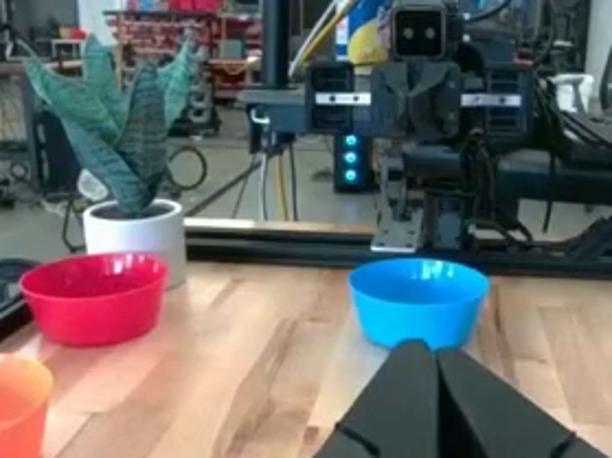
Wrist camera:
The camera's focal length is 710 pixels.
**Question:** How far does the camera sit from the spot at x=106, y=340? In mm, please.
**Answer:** 497

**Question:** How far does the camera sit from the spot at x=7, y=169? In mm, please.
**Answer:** 3806

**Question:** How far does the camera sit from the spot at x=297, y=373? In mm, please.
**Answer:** 448

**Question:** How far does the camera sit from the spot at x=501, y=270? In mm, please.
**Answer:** 590

